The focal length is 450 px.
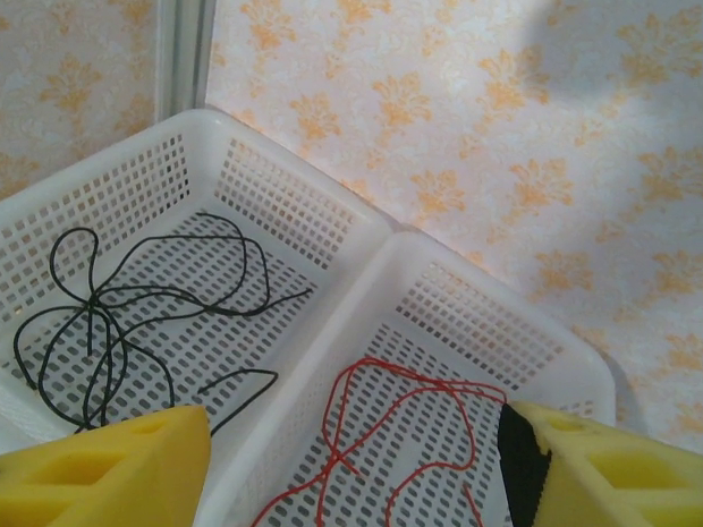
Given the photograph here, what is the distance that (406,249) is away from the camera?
0.457 meters

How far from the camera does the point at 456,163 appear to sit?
0.412m

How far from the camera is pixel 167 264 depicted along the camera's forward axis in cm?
46.0

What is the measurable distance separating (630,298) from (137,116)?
0.518m

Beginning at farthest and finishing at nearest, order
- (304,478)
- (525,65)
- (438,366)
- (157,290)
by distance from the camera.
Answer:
(438,366)
(157,290)
(304,478)
(525,65)

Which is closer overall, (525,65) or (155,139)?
(525,65)

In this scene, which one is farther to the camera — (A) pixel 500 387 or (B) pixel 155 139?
(A) pixel 500 387

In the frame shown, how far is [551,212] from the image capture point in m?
0.400

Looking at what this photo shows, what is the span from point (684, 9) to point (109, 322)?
0.495 metres

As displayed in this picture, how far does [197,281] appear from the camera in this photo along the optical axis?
18.14 inches

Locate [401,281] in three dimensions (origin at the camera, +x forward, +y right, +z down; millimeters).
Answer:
(485, 54, 20)

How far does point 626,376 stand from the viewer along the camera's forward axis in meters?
0.471

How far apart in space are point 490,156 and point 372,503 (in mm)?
320

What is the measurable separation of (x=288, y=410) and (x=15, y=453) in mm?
251

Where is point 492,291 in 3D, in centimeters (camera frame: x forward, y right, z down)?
(46.1, 14.5, 2.9)

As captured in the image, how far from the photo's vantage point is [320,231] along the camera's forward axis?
0.498m

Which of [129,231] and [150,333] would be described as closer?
[150,333]

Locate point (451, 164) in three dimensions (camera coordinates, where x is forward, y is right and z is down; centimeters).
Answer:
(41.3, 9.3, -9.1)

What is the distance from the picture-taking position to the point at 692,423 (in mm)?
469

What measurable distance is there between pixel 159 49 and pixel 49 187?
174 mm

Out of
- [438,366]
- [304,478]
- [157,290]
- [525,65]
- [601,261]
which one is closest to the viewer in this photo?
[525,65]

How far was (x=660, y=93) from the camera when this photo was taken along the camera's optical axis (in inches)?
12.34

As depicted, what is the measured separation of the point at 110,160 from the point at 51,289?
12.7cm
